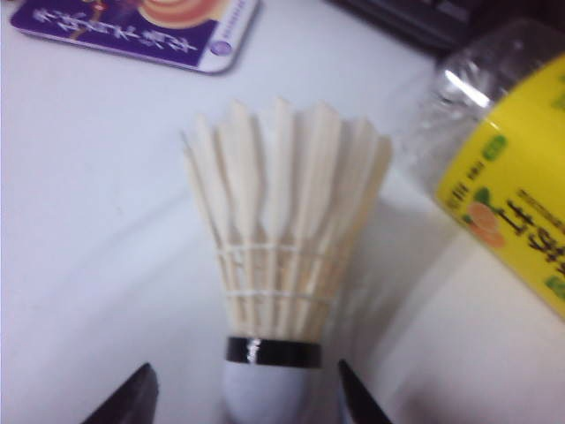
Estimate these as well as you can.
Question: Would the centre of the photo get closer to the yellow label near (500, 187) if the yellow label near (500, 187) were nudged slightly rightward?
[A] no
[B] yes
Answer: A

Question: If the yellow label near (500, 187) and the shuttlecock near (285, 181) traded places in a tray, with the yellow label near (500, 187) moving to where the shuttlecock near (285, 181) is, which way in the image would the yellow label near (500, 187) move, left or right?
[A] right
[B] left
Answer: B

